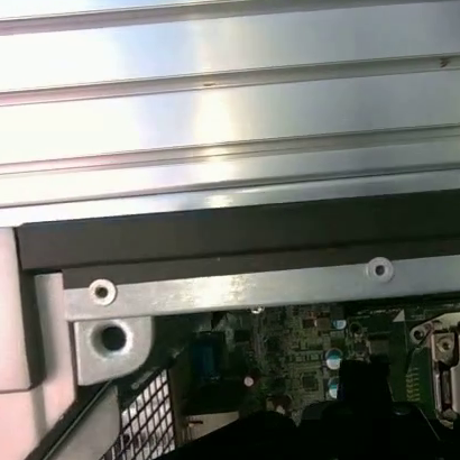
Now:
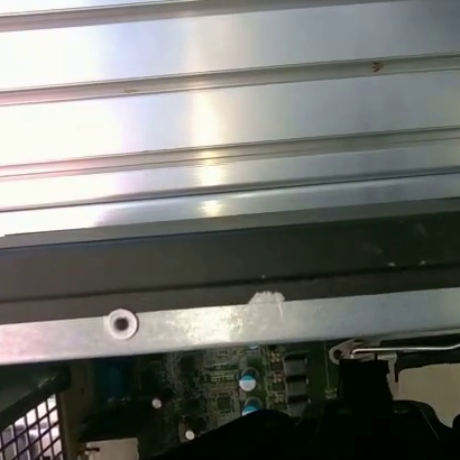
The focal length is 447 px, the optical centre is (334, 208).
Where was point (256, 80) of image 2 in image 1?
[332, 74]
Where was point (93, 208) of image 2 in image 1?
[175, 196]
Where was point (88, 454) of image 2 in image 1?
[192, 427]
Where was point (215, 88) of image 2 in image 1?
[292, 81]
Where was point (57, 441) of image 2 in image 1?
[169, 413]
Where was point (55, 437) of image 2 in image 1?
[167, 408]
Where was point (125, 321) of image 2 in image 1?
[380, 269]
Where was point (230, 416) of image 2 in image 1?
[315, 395]
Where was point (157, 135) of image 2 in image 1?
[237, 126]
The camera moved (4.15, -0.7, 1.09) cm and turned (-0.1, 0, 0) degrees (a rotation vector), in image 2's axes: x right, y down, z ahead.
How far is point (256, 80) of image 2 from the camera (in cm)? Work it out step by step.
In image 1: (332, 74)
Lens distortion: small
With the camera's turn undone = (332, 74) rotated by (0.1, 0, 0) degrees = (332, 73)
Parallax in x = 332 - 256 = 76 px
Pixels from centre = 332 - 334 = -2 px
Depth = (focal length · move right - pixels from centre · move ahead) / parallax = (447 · 4.15 - (-2) · 1.09) / 76 = (1855.05 - (-2.18)) / 76 = 1857.23 / 76 = 24.4 cm
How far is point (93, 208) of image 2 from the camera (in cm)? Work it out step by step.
In image 1: (175, 196)
Lens distortion: small
With the camera's turn undone = (175, 196) rotated by (0.1, 0, 0) degrees = (175, 195)
Parallax in x = 175 - 93 = 82 px
Pixels from centre = 175 - 334 = -159 px
Depth = (focal length · move right - pixels from centre · move ahead) / parallax = (447 · 4.15 - (-159) · 1.09) / 82 = (1855.05 - (-173.31)) / 82 = 2028.36 / 82 = 24.7 cm
